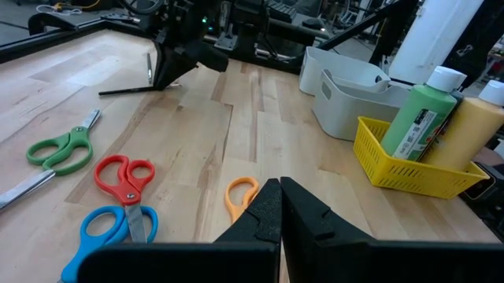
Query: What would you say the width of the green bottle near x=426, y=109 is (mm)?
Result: 47
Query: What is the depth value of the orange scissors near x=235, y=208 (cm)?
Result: 25.3
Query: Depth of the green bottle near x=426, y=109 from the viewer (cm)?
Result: 29.1
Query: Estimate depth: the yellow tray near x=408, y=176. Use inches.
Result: 13.1
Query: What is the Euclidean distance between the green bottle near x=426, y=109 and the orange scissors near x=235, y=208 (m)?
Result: 0.244
